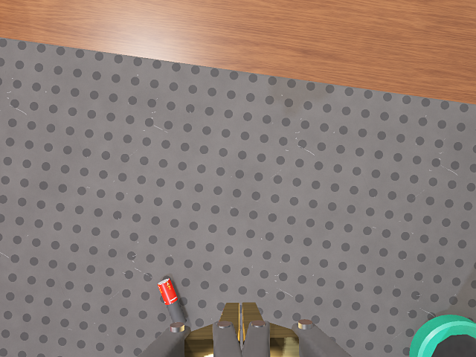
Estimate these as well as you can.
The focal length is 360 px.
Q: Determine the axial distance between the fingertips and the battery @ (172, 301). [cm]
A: 24.1 cm.
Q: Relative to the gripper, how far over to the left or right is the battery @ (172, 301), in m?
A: 0.072 m to the left.
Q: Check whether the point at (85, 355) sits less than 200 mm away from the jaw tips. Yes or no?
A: No.
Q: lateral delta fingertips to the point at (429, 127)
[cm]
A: 20.8 cm to the right.
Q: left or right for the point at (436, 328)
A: Right.
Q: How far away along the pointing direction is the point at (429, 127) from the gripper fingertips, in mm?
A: 249 mm.
